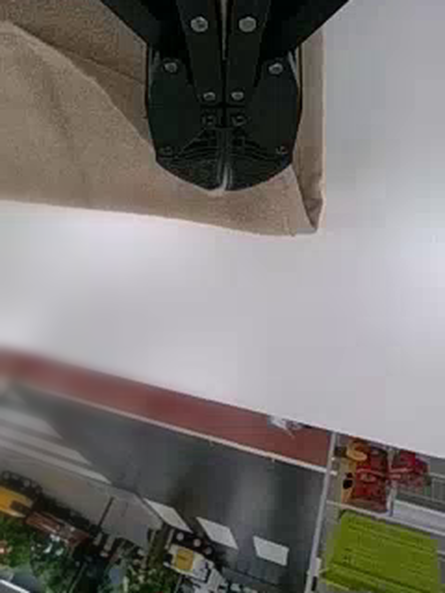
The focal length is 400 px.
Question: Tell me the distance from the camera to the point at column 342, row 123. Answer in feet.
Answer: 0.8 ft

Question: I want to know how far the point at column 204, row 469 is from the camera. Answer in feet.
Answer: 12.4 ft

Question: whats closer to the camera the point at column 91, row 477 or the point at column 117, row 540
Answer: The point at column 91, row 477

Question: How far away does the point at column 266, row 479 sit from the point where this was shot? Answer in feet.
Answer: 11.3 ft

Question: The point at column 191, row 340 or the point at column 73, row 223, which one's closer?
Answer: The point at column 73, row 223

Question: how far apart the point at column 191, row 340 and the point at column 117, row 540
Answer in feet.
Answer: 33.7 ft

